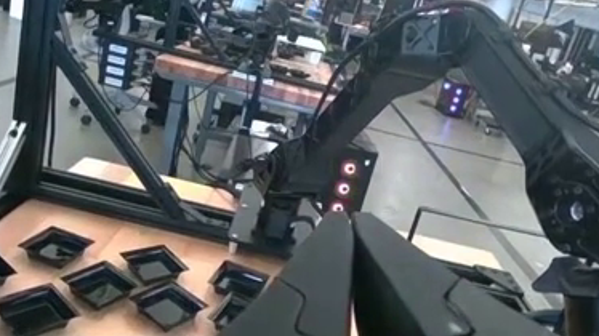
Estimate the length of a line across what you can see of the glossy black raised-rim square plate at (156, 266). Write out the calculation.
Real size ≈ 5.8 cm
Edge pixels: (130, 269), (179, 259)
Apparent size = √((179 - 130)² + (269 - 259)²) = 50 px
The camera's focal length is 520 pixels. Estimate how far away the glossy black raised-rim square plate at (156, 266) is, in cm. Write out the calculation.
Distance = focal length × real size / apparent size = 520 × 5.8 / 50 = 60.3 cm
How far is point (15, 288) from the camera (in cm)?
52.7
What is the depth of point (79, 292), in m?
0.544
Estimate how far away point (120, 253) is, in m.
0.630
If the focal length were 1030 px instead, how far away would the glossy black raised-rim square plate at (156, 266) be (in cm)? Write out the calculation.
Distance = focal length × real size / apparent size = 1030 × 5.8 / 50 = 119.5 cm
